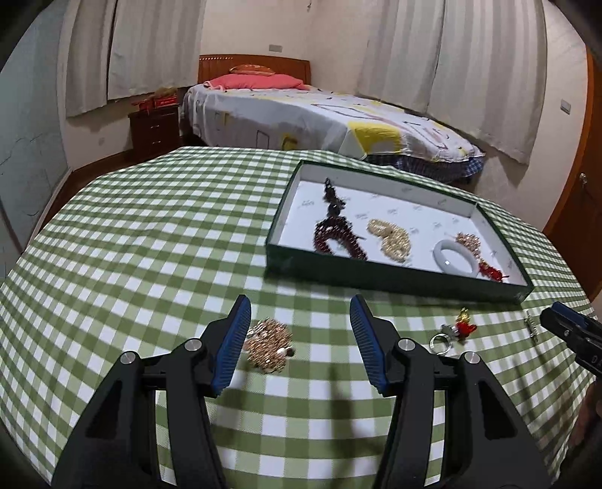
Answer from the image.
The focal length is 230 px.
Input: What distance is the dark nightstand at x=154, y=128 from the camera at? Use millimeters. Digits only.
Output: 1502
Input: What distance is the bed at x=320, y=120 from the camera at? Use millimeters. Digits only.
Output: 569
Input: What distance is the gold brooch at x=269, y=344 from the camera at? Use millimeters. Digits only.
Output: 152
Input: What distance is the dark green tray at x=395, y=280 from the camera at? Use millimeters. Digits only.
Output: 191
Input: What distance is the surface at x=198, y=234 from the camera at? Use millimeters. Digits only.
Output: 238
